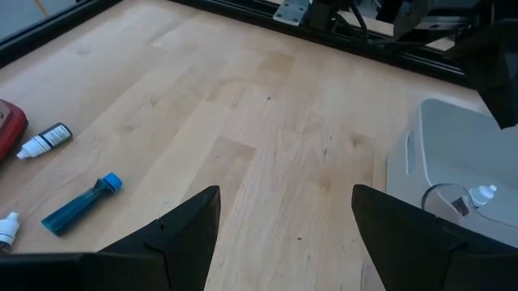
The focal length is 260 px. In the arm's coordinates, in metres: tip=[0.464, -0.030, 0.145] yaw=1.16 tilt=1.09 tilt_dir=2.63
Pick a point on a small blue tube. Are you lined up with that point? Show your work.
Small blue tube: pixel (60, 221)
Going straight down, the gripper lands at: (243, 286)
Error right in the picture ≈ -0.156 m
Error up in the picture ≈ 0.040 m
Picture right, in the arm's axes = (cos(yaw), sin(yaw)) = (cos(1.16), sin(1.16)) = (0.399, 0.917)
Picture up, in the arm's axes = (-sin(yaw), cos(yaw)) = (-0.917, 0.399)
Move = error right * picture right + error up * picture up = -0.156 * (0.399, 0.917) + 0.040 * (-0.917, 0.399) = (-0.099, -0.127) m
Goal = tip + move = (0.464, -0.030) + (-0.099, -0.127) = (0.365, -0.157) m
Length of the move = sqrt((-0.099)^2 + (-0.127)^2) = 0.161 m
Lined up (within 0.02 m)? 0.161 >= 0.02, so no
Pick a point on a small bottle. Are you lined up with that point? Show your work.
Small bottle: pixel (57, 134)
Going straight down, the gripper lands at: (243, 286)
Error right in the picture ≈ -0.200 m
Error up in the picture ≈ 0.130 m
Picture right, in the arm's axes = (cos(yaw), sin(yaw)) = (cos(1.16), sin(1.16)) = (0.399, 0.917)
Picture up, in the arm's axes = (-sin(yaw), cos(yaw)) = (-0.917, 0.399)
Move = error right * picture right + error up * picture up = -0.200 * (0.399, 0.917) + 0.130 * (-0.917, 0.399) = (-0.199, -0.132) m
Goal = tip + move = (0.464, -0.030) + (-0.199, -0.132) = (0.265, -0.162) m
Length of the move = sqrt((-0.199)^2 + (-0.132)^2) = 0.239 m
Lined up (within 0.02 m)? 0.239 >= 0.02, so no
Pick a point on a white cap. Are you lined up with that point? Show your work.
White cap: pixel (482, 192)
Going straight down, the gripper lands at: (243, 286)
Error right in the picture ≈ 0.234 m
Error up in the picture ≈ 0.082 m
Picture right, in the arm's axes = (cos(yaw), sin(yaw)) = (cos(1.16), sin(1.16)) = (0.399, 0.917)
Picture up, in the arm's axes = (-sin(yaw), cos(yaw)) = (-0.917, 0.399)
Move = error right * picture right + error up * picture up = 0.234 * (0.399, 0.917) + 0.082 * (-0.917, 0.399) = (0.018, 0.247) m
Goal = tip + move = (0.464, -0.030) + (0.018, 0.247) = (0.482, 0.217) m
Length of the move = sqrt(0.018^2 + 0.247^2) = 0.248 m
Lined up (within 0.02 m)? 0.248 >= 0.02, so no
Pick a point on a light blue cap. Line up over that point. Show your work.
Light blue cap: pixel (110, 178)
Going straight down, the gripper lands at: (243, 286)
Error right in the picture ≈ -0.131 m
Error up in the picture ≈ 0.084 m
Picture right, in the arm's axes = (cos(yaw), sin(yaw)) = (cos(1.16), sin(1.16)) = (0.399, 0.917)
Picture up, in the arm's axes = (-sin(yaw), cos(yaw)) = (-0.917, 0.399)
Move = error right * picture right + error up * picture up = -0.131 * (0.399, 0.917) + 0.084 * (-0.917, 0.399) = (-0.129, -0.087) m
Goal = tip + move = (0.464, -0.030) + (-0.129, -0.087) = (0.335, -0.117) m
Length of the move = sqrt((-0.129)^2 + (-0.087)^2) = 0.156 m
Lined up before the move (within 0.02 m)? 0.156 >= 0.02, so no
